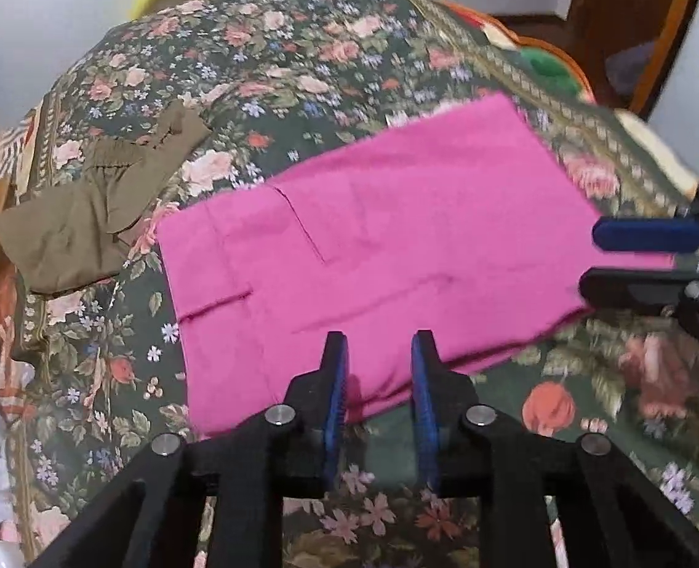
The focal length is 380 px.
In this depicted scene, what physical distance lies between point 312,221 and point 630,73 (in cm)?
180.2

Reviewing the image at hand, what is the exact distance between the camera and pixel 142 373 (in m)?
0.217

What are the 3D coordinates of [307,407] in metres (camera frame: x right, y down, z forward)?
(-0.011, 0.030, 0.090)

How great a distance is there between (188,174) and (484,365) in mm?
299

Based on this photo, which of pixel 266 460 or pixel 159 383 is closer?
pixel 266 460

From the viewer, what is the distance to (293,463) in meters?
0.073

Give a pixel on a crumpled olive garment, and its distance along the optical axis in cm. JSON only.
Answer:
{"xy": [89, 214], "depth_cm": 37.7}

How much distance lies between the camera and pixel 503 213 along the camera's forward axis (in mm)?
267

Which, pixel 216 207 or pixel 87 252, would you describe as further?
pixel 87 252

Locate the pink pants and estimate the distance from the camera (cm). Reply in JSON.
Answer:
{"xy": [378, 239], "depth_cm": 25.0}

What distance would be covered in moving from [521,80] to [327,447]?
1.533 ft

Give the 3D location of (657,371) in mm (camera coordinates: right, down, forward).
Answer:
(164, 52, 151)

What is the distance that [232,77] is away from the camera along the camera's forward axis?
51.6 cm

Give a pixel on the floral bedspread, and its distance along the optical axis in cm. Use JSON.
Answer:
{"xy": [317, 37], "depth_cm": 49.8}

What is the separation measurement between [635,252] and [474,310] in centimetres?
8.8

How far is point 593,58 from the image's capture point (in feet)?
4.841

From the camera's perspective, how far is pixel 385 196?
0.933ft

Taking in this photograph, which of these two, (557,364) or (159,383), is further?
(159,383)

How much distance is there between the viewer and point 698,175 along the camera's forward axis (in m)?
0.873

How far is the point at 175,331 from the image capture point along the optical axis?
0.777 feet
